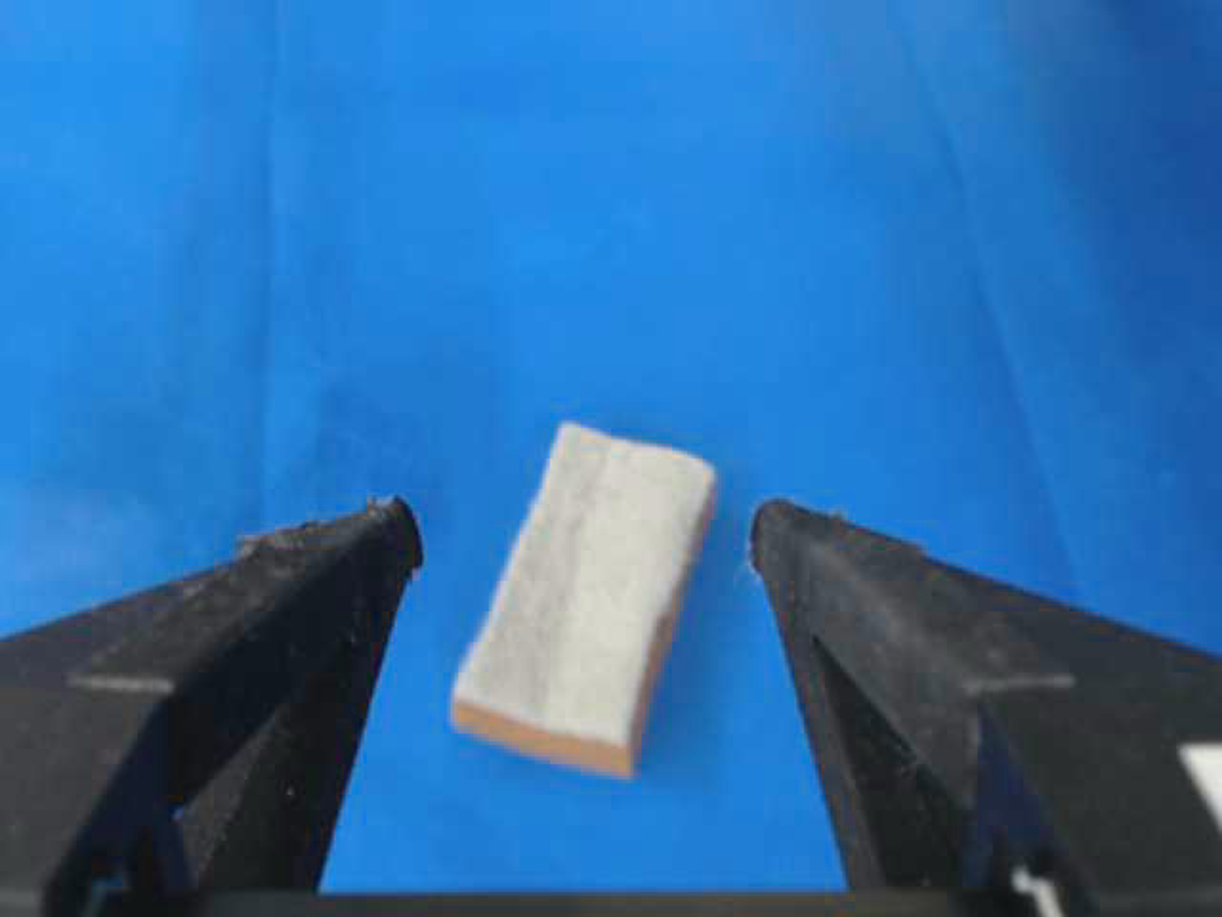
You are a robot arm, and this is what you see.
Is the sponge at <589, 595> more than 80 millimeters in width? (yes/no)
No.
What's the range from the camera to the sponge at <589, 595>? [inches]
I'd say 15.6 inches.
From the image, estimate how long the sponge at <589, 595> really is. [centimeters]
Around 11.1 centimeters long.
